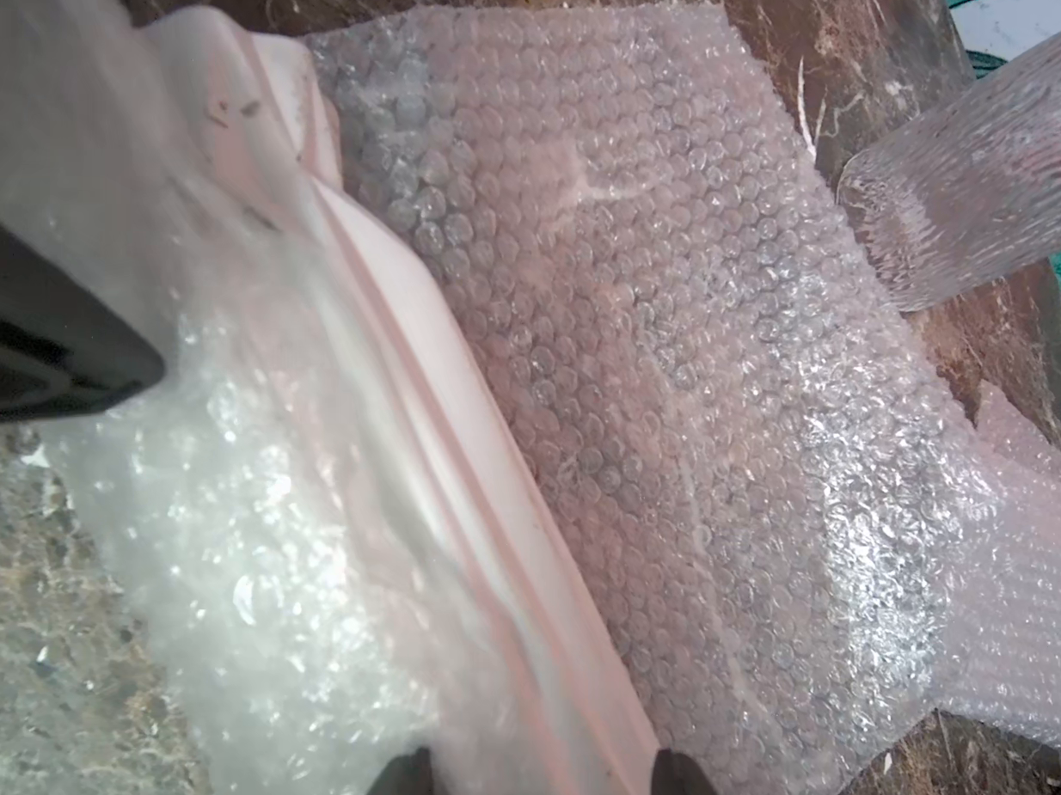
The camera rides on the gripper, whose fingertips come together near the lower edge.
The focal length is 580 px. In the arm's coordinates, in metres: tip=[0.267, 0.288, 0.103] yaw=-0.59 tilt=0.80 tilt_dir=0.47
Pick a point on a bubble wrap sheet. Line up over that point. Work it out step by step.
Bubble wrap sheet: at (771, 481)
Spot straight below the gripper: (427, 712)
Offset right in the image ≈ 0.126 m
Offset up in the image ≈ 0.067 m
Image right, in the arm's axes = (cos(yaw), sin(yaw)) = (cos(-0.59), sin(-0.59)) = (0.831, -0.556)
Image up, in the arm's axes = (-sin(yaw), cos(yaw)) = (0.556, 0.831)
Move = offset right × image right + offset up × image up = 0.126 × (0.831, -0.556) + 0.067 × (0.556, 0.831) = (0.142, -0.014) m
New position = tip + move = (0.267, 0.288) + (0.142, -0.014) = (0.409, 0.274) m
Distance to move = √(0.142² + (-0.014)²) = 0.143 m
Lined up to begin with (within 0.02 m)? 0.143 ≥ 0.02, so no
